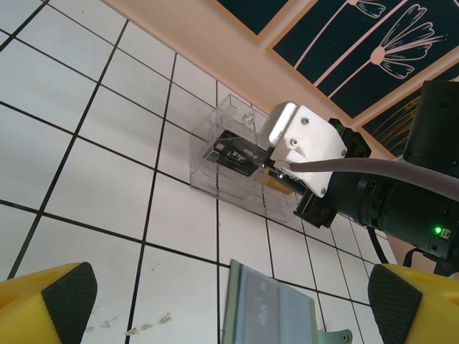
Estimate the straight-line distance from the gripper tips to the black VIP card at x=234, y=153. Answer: about 31.7 centimetres
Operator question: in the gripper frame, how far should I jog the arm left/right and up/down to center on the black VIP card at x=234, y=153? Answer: right 0.6 centimetres; down 8.2 centimetres
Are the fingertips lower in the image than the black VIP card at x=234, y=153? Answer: yes
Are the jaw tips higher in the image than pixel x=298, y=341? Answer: yes
